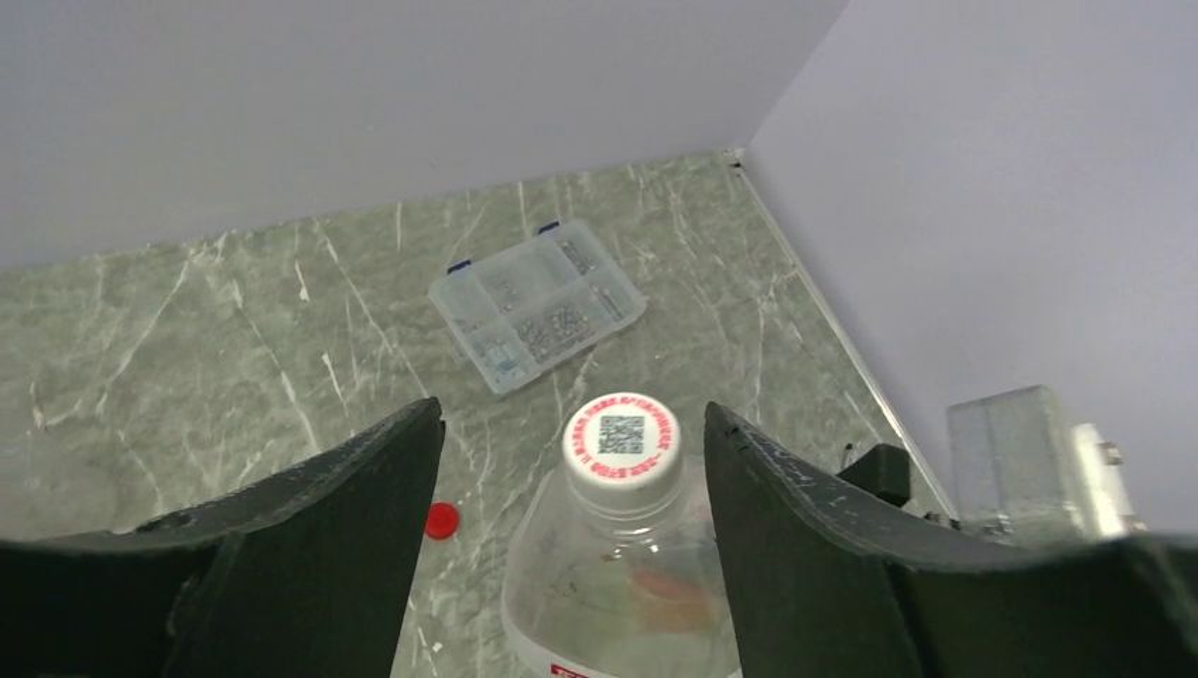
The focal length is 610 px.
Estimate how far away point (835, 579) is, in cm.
6.7
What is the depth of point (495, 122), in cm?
65.3
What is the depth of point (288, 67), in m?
0.494
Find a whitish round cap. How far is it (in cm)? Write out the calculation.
Position in the image: (622, 452)
Edges: (622, 393), (622, 517)
Size in the image = 517 - 393 = 124 px
Actual size ≈ 3.1 cm
Depth = focal length × actual size / size in the image = 610 × 3.1 / 124 = 15.2 cm
